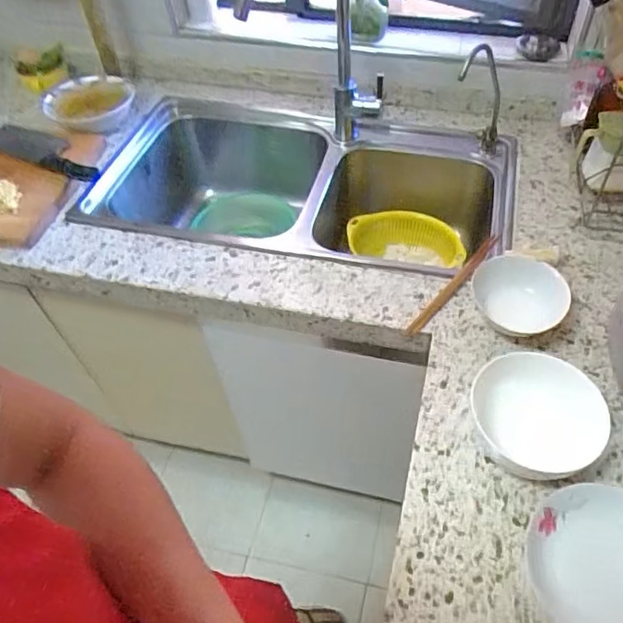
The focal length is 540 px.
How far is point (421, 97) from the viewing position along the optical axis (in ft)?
3.607

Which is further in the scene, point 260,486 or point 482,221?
point 260,486

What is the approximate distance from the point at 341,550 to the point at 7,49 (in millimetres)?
1352

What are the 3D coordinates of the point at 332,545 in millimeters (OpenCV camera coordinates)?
(54, 580, 1324)

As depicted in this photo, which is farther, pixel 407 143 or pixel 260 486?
pixel 260 486

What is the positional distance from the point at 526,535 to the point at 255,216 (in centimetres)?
88.7

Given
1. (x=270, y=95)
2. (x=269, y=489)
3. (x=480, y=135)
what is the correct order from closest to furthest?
(x=480, y=135)
(x=270, y=95)
(x=269, y=489)

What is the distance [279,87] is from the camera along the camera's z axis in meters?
1.167

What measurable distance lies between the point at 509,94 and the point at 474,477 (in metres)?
0.780

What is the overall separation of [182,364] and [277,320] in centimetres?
38.1

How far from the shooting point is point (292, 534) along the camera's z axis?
4.449 feet

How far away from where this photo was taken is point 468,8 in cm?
115.1

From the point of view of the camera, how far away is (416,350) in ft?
2.583

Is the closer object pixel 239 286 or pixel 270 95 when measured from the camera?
pixel 239 286

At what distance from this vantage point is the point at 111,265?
2.885ft

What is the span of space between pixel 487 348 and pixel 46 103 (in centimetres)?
95.5

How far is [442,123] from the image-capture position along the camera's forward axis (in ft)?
3.498

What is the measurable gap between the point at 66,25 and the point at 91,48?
5.9 cm

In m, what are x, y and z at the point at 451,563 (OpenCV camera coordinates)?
(0.150, 0.268, 0.560)

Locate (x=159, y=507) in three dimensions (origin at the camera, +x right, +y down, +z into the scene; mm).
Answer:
(-107, 140, 392)

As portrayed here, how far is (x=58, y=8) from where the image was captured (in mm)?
1120

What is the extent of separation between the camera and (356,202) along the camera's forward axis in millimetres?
1128

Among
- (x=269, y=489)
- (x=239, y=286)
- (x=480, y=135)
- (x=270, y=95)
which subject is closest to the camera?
(x=239, y=286)
